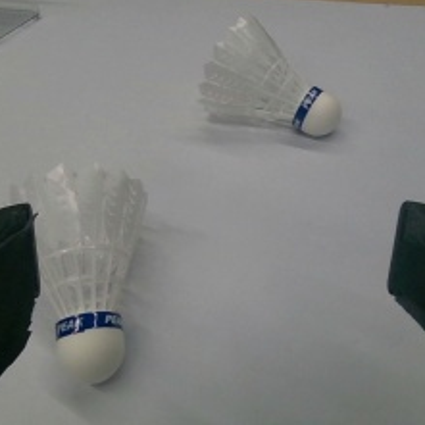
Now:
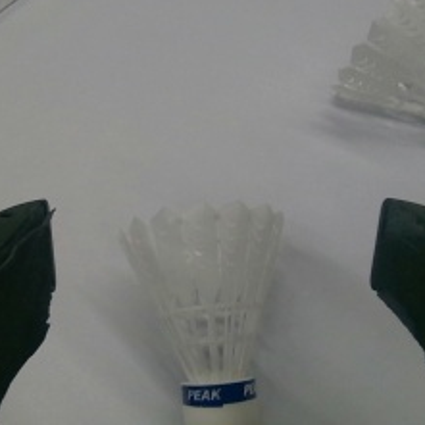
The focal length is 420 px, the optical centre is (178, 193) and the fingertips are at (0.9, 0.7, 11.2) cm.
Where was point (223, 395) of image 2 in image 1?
[85, 322]
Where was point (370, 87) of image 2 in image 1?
[225, 97]
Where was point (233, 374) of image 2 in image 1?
[97, 307]
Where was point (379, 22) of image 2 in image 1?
[220, 44]
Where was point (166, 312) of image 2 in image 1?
[40, 263]
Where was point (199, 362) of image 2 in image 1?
[66, 300]
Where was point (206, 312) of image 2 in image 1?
[71, 254]
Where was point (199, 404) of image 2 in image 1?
[66, 334]
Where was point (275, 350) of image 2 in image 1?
[148, 303]
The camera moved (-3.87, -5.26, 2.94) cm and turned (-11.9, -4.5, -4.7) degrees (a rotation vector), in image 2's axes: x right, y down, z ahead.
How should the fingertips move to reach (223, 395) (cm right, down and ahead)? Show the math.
In image 1: (85, 322)
Lens distortion: small
Without the rotation = (85, 322) rotated by (11.9, 4.5, 4.7) degrees = (116, 224)
Shift in y = 224 - 395 = -171 px
Pixels from centre = 224 - 193 = 31 px
Depth = (focal length × move down - pixels from centre × move ahead) / shift = (420 × (-5.26) - 31 × 2.94) / (-171) = (-2209.2 - 91.14) / (-171) = -2300.34 / (-171) = 13.5 cm
Right of the camera = (x - centre x) × depth / focal length = (223 - 178) × 13.5 / 420 = 1.4 cm
Down from the camera = (y - centre y) × depth / focal length = (395 - 193) × 13.5 / 420 = 6.5 cm
Offset = (right, down, depth) - fingertips = (1.4, 6.5, 13.5) - (0.9, 0.7, 11.2) = (0.5, 5.8, 2.3) cm
Would closing now pinch that exact spot? no
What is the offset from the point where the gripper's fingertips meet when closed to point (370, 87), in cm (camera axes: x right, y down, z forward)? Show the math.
In image 1: (225, 97)
Lens distortion: small
Without the rotation = (225, 97) rotated by (11.9, 4.5, 4.7) degrees = (276, 3)
Shift in x = 276 - 370 = -94 px
Pixels from centre = 276 - 178 = 98 px
Depth = (focal length × move right - pixels from centre × move ahead) / shift = (420 × (-3.87) - 98 × 2.94) / (-94) = (-1625.4 - 288.12) / (-94) = -1913.52 / (-94) = 20.4 cm
Right of the camera = (x - centre x) × depth / focal length = (370 - 178) × 20.4 / 420 = 9.3 cm
Down from the camera = (y - centre y) × depth / focal length = (87 - 193) × 20.4 / 420 = -5.1 cm
Offset = (right, down, depth) - fingertips = (9.3, -5.1, 20.4) - (0.9, 0.7, 11.2) = (8.4, -5.8, 9.2) cm
Would closing now pinch that exact spot? no
